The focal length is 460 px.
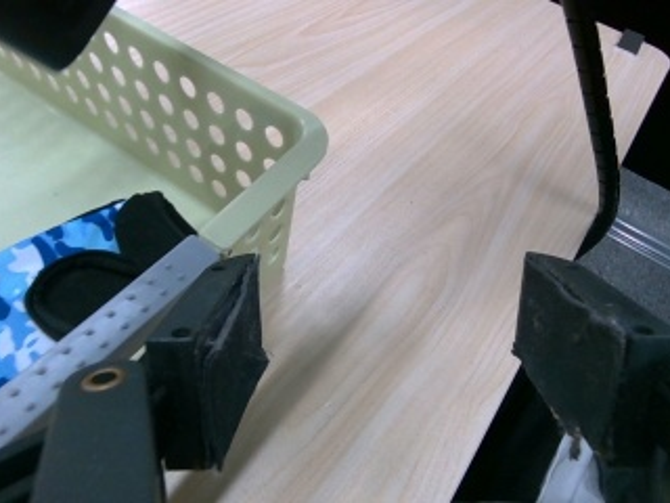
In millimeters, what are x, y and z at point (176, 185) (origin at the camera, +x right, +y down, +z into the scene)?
(-82, -34, 241)

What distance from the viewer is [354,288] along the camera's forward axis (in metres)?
0.225

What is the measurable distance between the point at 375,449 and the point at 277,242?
3.69 inches

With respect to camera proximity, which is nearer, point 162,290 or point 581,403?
point 581,403

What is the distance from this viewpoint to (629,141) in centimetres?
33.5

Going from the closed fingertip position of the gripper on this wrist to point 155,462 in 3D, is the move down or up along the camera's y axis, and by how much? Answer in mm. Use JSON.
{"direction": "down", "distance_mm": 17}

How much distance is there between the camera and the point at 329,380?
0.638 ft

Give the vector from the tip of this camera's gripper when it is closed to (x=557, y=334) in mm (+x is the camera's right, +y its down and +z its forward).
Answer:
(27, 8, -30)

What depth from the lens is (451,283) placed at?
0.234 meters

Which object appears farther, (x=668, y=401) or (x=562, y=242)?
(x=562, y=242)

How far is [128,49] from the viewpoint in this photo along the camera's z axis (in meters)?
0.199

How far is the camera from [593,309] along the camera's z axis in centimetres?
7.4

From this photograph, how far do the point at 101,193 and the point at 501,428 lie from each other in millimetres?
268

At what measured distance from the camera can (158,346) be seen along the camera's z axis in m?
0.068

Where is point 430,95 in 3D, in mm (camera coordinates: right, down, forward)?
(72, -117, 337)

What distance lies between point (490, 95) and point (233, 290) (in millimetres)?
324

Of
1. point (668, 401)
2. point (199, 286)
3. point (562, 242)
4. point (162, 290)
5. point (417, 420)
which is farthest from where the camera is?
point (562, 242)

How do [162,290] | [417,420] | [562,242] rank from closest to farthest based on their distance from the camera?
[162,290], [417,420], [562,242]

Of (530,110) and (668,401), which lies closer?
(668,401)

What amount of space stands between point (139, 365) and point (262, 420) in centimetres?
12.1

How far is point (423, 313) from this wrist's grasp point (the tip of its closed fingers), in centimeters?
11.4

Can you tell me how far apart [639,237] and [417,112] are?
126.6 cm

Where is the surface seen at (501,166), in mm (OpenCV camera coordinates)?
(111, -56, 297)

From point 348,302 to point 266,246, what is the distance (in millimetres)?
53

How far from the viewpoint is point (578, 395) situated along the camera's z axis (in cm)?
7.7

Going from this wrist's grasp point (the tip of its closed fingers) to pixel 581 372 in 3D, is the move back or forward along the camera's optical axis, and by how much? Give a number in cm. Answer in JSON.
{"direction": "back", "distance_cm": 3.7}

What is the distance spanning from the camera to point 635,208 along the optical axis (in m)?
1.353
